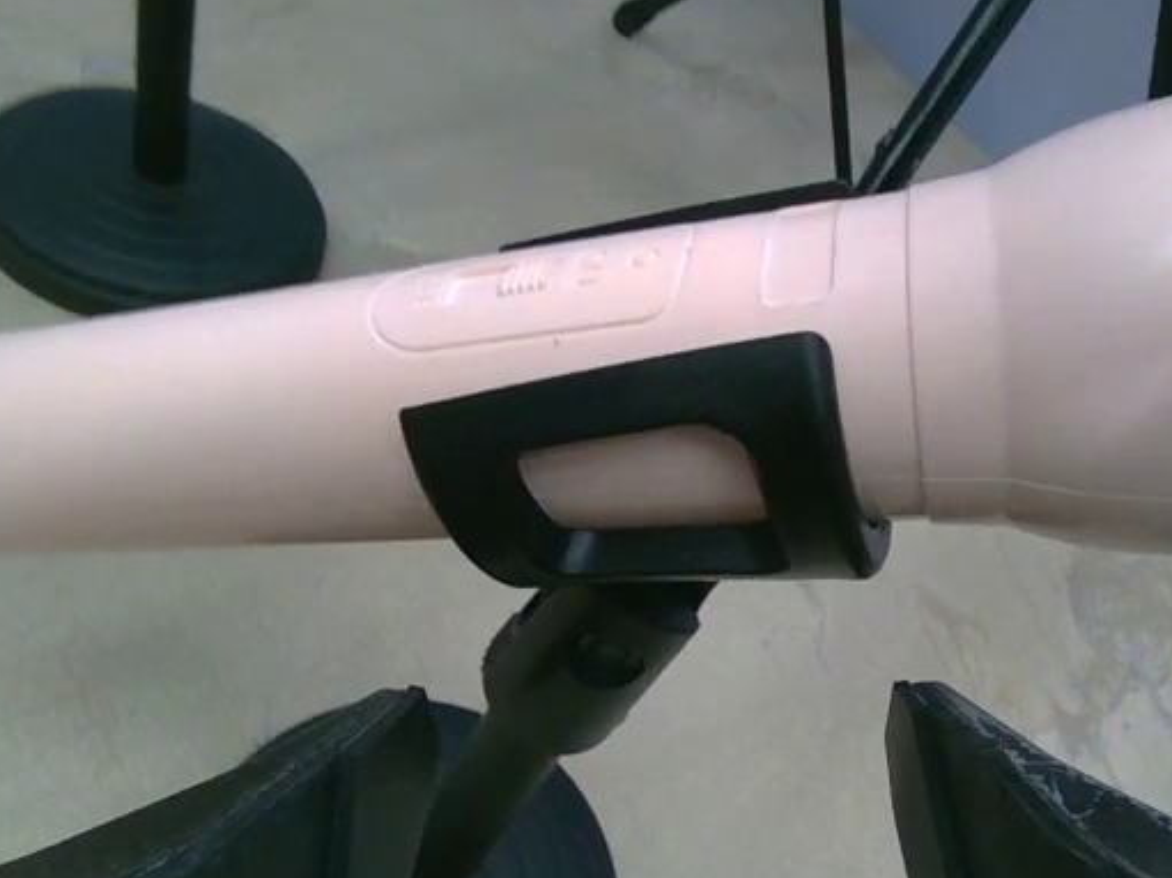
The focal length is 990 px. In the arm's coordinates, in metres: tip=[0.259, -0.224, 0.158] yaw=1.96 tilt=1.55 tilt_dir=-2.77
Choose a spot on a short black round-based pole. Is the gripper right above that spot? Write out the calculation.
Short black round-based pole: at (515, 752)
Going straight down, the gripper lands at: (661, 709)
Error right in the image ≈ -0.015 m
Error up in the image ≈ 0.004 m
Image right, in the arm's axes = (cos(yaw), sin(yaw)) = (cos(1.96), sin(1.96)) = (-0.379, 0.925)
Image up, in the arm's axes = (-sin(yaw), cos(yaw)) = (-0.925, -0.379)
Move = error right × image right + error up × image up = -0.015 × (-0.379, 0.925) + 0.004 × (-0.925, -0.379) = (0.002, -0.015) m
Target = tip + move = (0.259, -0.224) + (0.002, -0.015) = (0.261, -0.239) m
Length of the move = √(0.002² + (-0.015)²) = 0.015 m
Lined up (within 0.02 m)? 0.015 < 0.02, so yes
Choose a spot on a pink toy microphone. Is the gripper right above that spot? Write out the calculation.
Pink toy microphone: at (644, 311)
Going straight down, the gripper lands at: (661, 709)
Error right in the image ≈ -0.027 m
Error up in the image ≈ 0.002 m
Image right, in the arm's axes = (cos(yaw), sin(yaw)) = (cos(1.96), sin(1.96)) = (-0.379, 0.925)
Image up, in the arm's axes = (-sin(yaw), cos(yaw)) = (-0.925, -0.379)
Move = error right × image right + error up × image up = -0.027 × (-0.379, 0.925) + 0.002 × (-0.925, -0.379) = (0.008, -0.026) m
Target = tip + move = (0.259, -0.224) + (0.008, -0.026) = (0.267, -0.250) m
Length of the move = √(0.008² + (-0.026)²) = 0.027 m
Lined up (within 0.02 m)? 0.027 ≥ 0.02, so no
